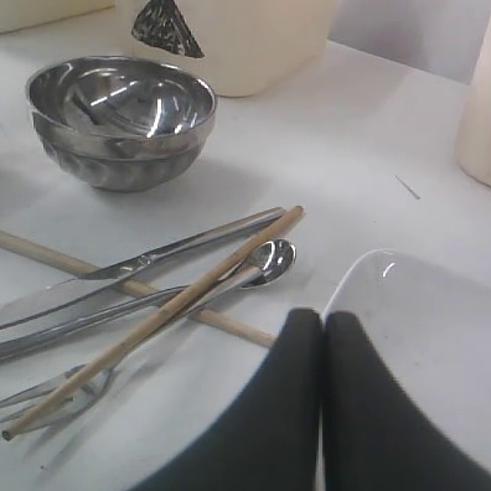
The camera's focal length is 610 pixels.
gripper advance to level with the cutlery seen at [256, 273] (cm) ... 23.1
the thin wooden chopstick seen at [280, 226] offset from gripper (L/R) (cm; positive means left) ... +2.6
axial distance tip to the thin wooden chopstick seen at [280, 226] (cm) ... 28.0
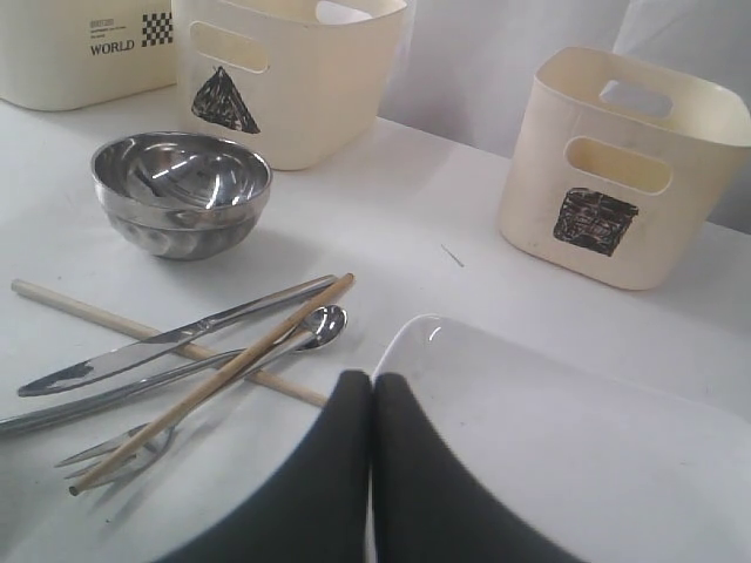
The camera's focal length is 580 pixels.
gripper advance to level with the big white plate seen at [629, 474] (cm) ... 16.5
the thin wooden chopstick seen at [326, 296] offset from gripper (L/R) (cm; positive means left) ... +3.0
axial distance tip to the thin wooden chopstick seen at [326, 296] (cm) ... 27.5
